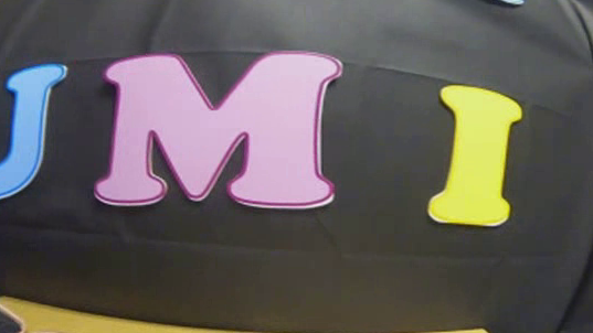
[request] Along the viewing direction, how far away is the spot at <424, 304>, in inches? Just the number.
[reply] 20.4
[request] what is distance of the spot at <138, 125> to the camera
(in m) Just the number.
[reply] 0.473
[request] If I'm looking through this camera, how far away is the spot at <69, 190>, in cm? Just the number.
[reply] 47.9
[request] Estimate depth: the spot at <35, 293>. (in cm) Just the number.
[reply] 51.1
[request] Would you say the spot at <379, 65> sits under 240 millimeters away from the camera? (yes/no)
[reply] no
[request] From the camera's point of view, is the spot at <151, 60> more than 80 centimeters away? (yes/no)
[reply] no
